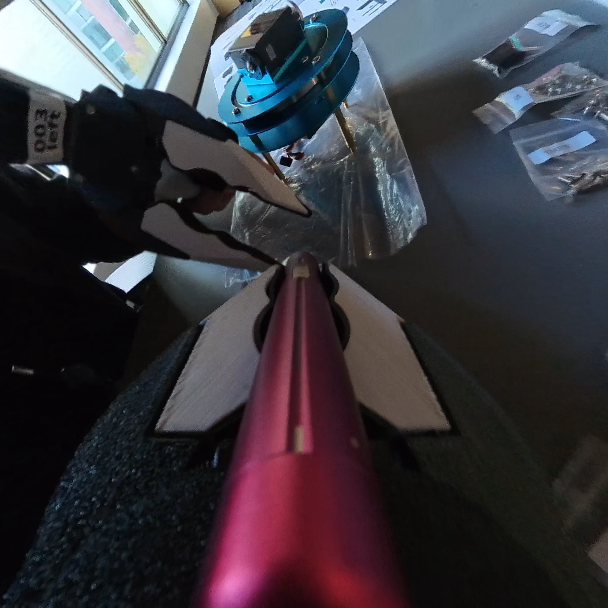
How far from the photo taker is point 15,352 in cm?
23.7

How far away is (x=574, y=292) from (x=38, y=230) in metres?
0.498

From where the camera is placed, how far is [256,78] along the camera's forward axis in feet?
0.676

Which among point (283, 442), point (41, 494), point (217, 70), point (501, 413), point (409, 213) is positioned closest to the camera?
point (283, 442)

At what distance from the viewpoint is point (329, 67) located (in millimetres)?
195

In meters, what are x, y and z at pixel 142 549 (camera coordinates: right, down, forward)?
(-0.024, 0.037, 0.044)

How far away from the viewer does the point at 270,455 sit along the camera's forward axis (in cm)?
4.1

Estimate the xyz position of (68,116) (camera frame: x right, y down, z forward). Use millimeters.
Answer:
(-146, -117, 171)

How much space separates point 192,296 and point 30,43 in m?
2.759

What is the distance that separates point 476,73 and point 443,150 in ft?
0.260

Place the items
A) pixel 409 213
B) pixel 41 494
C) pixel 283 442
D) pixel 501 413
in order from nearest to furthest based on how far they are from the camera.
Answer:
1. pixel 283 442
2. pixel 501 413
3. pixel 409 213
4. pixel 41 494

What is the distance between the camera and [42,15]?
185.3 cm

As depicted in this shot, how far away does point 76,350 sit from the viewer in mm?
282

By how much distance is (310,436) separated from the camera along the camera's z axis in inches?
1.64

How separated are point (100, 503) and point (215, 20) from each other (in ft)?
17.109

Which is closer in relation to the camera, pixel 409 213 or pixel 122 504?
pixel 122 504

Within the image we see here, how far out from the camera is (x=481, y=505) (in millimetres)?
51

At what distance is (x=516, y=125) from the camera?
0.179 metres

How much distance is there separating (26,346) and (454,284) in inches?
13.39

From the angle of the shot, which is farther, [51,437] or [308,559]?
[51,437]

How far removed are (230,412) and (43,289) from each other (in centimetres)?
32.9

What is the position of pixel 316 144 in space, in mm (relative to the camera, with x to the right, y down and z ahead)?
(13, -161, 274)

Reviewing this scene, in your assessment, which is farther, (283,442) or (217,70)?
(217,70)
